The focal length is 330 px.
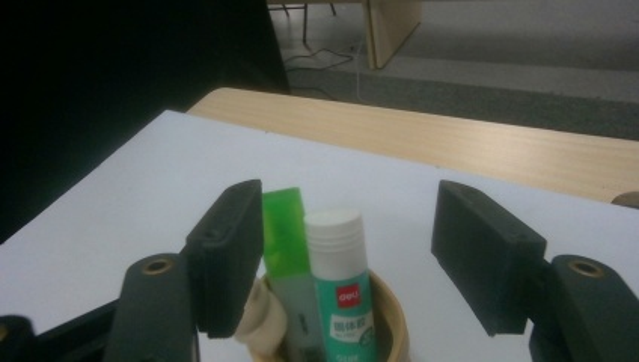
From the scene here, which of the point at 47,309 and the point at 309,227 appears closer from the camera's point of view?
the point at 309,227

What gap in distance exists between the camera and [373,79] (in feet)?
5.487

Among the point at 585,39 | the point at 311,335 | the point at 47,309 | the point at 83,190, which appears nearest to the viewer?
the point at 311,335

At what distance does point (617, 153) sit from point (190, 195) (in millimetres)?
401

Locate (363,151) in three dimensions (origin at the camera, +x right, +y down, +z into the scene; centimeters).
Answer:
(4.6, -3.1, 32.8)

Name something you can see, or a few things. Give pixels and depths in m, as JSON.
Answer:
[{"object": "glue stick", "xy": [341, 290], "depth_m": 0.137}, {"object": "adjacent green marker", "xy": [287, 255], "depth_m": 0.152}]

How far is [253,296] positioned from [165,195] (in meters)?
0.260

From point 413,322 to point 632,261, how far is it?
0.141 meters

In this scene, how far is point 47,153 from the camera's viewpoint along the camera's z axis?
0.772 m

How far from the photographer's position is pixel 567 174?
28.0 centimetres

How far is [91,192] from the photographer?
0.386 metres

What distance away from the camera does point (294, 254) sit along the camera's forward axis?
0.152m

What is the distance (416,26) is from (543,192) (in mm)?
1983

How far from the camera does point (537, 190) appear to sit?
25.3 cm

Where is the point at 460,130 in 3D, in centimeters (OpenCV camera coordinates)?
(15.1, -5.5, 34.5)

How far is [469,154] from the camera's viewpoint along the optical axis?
319 mm

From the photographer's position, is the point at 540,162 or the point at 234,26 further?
the point at 234,26

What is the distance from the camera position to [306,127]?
16.10 inches
